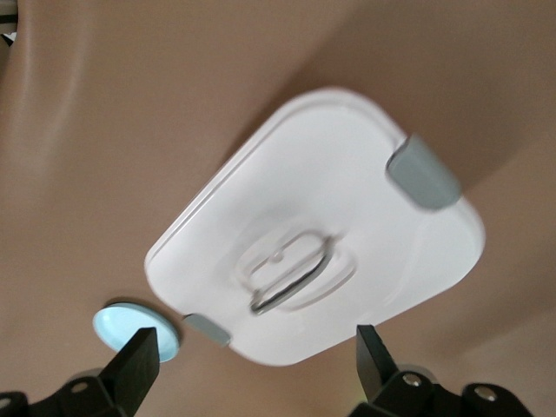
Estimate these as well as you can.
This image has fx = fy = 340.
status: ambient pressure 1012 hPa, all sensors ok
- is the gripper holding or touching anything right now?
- nothing that i can see
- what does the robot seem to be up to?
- it's hard to say for sure, but it may be moving in to pick up or open something on the brown surface.
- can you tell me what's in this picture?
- a white plastic container lid with grey clips and a handle sits on a brown surface next to a small light blue disc, with two black gripper fingers at the bottom edge.
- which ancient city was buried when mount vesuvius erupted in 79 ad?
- pompeii (herculaneum was too)
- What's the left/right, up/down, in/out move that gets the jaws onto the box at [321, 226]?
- right: 5.1 cm, then up: 2.6 cm, then forward: 15.6 cm
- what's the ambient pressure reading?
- 1012 hPa
